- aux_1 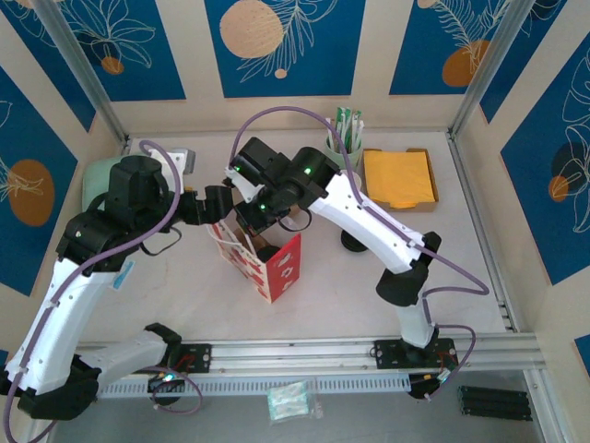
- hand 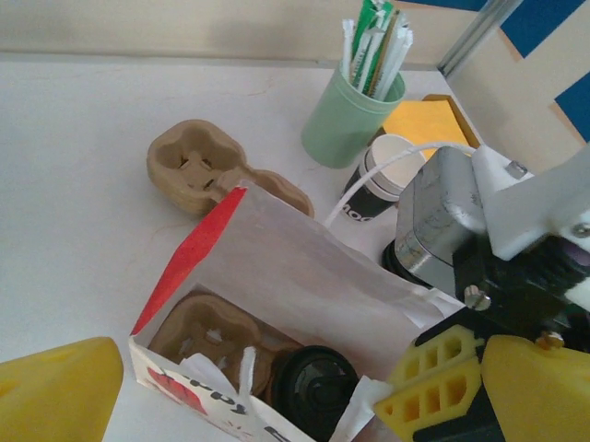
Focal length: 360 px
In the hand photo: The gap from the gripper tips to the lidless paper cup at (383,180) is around 39.6cm.
